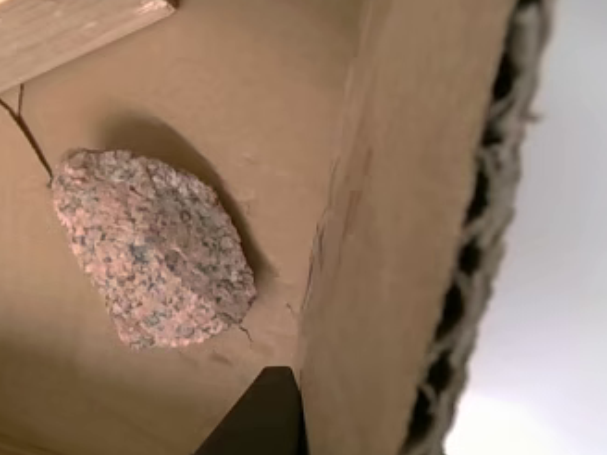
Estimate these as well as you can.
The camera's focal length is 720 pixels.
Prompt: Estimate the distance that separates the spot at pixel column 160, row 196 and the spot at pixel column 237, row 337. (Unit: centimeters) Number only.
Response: 6.3

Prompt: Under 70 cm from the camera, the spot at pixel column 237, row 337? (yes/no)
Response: yes

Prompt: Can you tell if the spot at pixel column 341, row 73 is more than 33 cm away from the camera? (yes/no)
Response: no

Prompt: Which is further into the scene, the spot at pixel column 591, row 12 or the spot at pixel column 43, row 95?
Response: spot at pixel column 43, row 95

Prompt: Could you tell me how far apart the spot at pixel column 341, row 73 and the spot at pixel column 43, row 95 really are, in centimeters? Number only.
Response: 11.6

